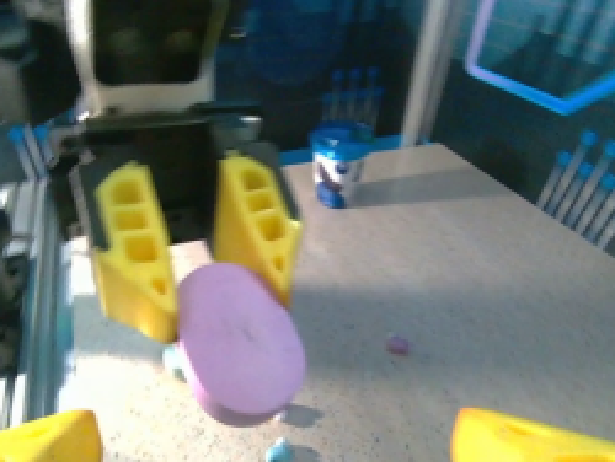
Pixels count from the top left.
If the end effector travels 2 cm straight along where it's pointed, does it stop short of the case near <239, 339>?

Yes.

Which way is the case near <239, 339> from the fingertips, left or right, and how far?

1.2 cm to the left.

